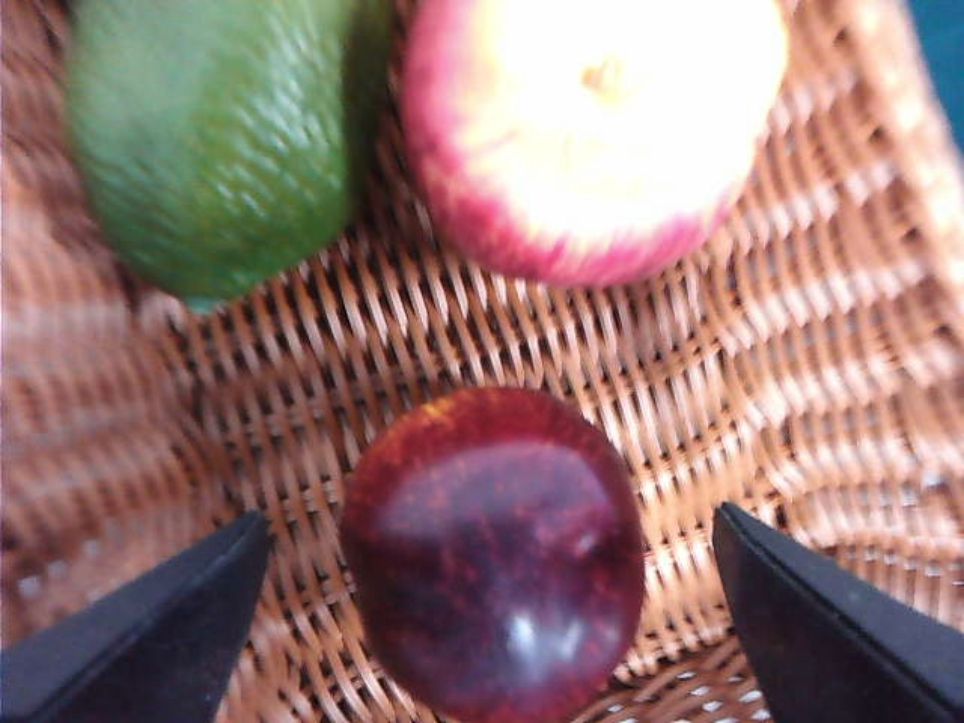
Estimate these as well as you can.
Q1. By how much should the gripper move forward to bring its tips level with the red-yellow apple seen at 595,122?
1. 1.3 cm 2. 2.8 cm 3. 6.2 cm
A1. 1

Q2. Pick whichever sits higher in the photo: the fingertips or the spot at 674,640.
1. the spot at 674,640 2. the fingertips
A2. 2

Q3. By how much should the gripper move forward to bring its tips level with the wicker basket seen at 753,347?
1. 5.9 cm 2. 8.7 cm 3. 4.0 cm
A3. 1

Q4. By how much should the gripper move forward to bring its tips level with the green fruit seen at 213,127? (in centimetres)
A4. 1.8 cm

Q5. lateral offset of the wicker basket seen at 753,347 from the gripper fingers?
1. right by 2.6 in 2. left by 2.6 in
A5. 1

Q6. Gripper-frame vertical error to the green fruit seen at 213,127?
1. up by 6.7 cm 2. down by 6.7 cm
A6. 1

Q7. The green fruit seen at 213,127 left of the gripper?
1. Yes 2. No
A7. 1

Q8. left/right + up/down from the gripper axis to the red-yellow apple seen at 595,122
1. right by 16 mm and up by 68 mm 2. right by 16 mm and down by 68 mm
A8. 1

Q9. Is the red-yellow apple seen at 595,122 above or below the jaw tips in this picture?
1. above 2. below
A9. 1

